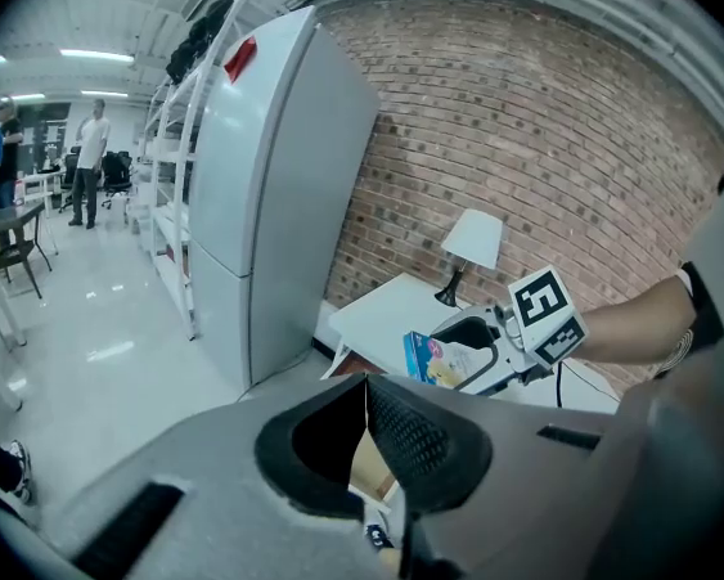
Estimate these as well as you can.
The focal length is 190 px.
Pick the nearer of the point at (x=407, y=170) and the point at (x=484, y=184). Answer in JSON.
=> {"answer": "point at (x=484, y=184)"}
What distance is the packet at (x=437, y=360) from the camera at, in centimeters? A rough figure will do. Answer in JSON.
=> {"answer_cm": 26}
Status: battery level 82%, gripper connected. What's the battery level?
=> The battery level is 82%.
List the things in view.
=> Fridge, lamp, white table, blue box, grippers, shelves, chairs, people
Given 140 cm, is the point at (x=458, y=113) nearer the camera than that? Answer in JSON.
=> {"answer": true}
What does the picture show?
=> It shows a gripper's view of a room with a fridge, a brick wall, and a second gripper by a blue box on a white table.
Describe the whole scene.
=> A bright indoor room has a pale fridge beside a brick wall, with a lamp on a white table next to it. On the right, an arm reaches in with a gripper carrying black-and-white markers, near a blue box. People and chairs are in the background on the left.
